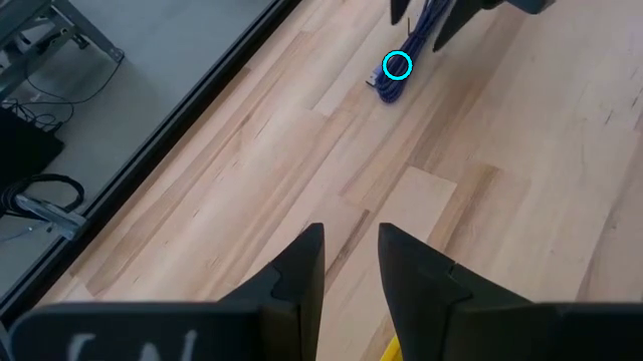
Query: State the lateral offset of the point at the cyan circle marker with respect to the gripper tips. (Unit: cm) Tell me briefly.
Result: Close to 6.1 cm right.
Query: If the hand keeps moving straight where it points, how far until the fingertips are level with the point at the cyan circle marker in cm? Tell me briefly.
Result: The point at the cyan circle marker: 24.4 cm.
